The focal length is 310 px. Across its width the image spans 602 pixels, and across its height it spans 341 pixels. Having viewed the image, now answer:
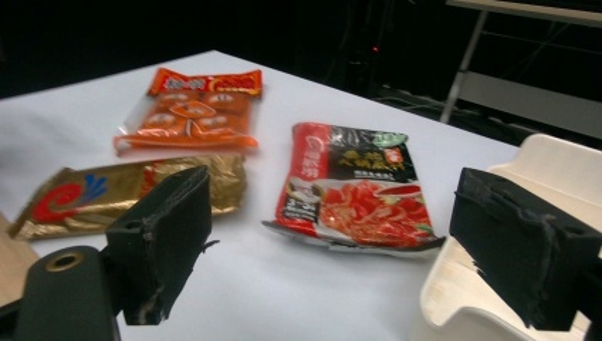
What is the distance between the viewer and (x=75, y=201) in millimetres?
269

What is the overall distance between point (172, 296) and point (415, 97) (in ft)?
7.856

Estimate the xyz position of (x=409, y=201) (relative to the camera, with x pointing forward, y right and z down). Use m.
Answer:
(0.300, 0.106, 0.030)

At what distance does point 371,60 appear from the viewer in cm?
176.9

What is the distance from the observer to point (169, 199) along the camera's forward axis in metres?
0.071

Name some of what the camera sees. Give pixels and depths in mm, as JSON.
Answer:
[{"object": "orange packet", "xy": [188, 112], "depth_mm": 417}, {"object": "white divided tray", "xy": [545, 176], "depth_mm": 287}, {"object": "gold packet", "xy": [107, 192], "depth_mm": 277}]

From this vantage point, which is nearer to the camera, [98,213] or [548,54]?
[98,213]

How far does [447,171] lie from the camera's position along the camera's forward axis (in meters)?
0.393

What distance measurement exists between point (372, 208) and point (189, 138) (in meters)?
0.237

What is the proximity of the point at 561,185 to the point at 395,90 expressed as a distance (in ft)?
7.142

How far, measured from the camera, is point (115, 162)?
358 mm

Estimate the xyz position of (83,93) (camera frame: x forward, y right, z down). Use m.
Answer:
(0.497, -0.353, -0.125)

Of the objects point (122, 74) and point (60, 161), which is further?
point (122, 74)

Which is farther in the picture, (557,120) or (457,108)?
(457,108)

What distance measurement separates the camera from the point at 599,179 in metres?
0.262

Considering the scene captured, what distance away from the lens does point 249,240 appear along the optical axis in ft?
0.918

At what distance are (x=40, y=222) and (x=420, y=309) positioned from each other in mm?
302

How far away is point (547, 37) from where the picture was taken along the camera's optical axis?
1471 mm
